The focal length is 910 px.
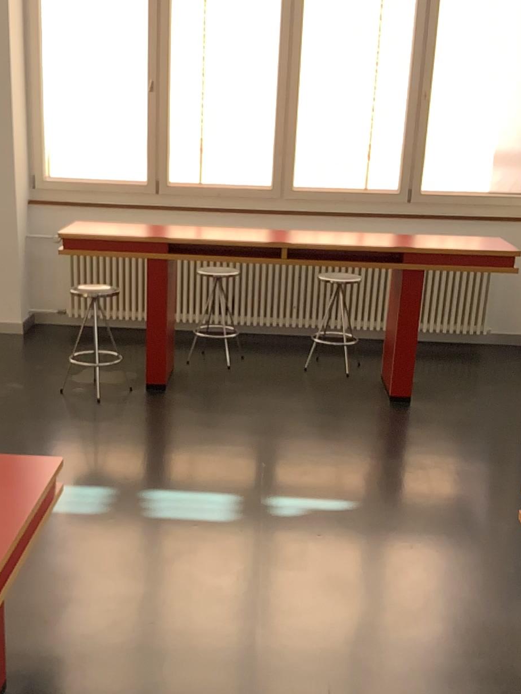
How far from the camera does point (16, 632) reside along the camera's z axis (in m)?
2.73

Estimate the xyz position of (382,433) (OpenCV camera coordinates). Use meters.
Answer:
(0.62, 0.44, 4.66)

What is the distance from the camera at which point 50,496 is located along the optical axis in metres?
2.82

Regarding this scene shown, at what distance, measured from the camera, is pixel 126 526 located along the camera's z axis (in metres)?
3.51

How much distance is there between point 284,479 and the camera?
13.3 ft

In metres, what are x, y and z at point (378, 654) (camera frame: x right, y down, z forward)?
(0.36, 0.94, 2.76)

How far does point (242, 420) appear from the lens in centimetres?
479

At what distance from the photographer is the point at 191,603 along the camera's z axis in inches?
118

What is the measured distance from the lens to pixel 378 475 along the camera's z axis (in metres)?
4.13

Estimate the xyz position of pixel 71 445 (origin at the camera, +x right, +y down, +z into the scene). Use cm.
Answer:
(-91, 48, 435)

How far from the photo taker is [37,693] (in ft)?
8.08

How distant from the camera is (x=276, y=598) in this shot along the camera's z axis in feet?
10.0
